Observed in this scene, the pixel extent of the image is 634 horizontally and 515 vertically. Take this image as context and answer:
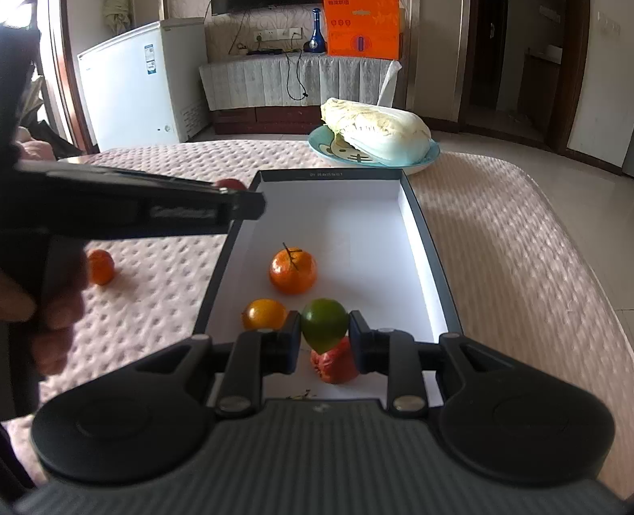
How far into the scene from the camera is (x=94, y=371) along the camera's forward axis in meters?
0.19

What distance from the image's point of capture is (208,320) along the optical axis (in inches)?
7.90

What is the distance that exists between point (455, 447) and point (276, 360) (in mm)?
66

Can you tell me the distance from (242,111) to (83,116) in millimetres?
1370

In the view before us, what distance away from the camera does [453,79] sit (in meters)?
1.62

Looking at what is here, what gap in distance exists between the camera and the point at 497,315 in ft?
0.74

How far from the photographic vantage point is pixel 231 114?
174.5 centimetres

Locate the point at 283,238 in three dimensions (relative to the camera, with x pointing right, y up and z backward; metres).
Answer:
(-0.035, 0.020, -0.310)

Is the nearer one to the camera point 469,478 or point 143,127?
point 469,478

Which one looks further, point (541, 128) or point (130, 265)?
point (541, 128)

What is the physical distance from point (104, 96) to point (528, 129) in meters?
3.55

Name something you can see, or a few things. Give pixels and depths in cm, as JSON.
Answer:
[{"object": "green fruit", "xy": [324, 323], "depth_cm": 13.4}, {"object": "orange fruit", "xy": [101, 266], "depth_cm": 25.7}, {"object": "box", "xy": [422, 238], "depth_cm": 25.7}, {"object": "smaller yellow-orange fruit", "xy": [263, 313], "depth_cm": 20.4}, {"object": "bed", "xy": [519, 247], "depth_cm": 28.8}, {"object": "red fruit", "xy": [334, 365], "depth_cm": 17.5}]

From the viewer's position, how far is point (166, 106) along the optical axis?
1.50 meters

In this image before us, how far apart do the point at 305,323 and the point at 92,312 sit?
0.25 meters

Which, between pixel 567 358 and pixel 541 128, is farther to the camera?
pixel 541 128

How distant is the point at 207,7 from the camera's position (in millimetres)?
1502

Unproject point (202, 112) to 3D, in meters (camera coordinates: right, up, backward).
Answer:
(-0.821, 1.018, -1.838)

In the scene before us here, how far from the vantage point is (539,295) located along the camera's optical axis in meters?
0.24
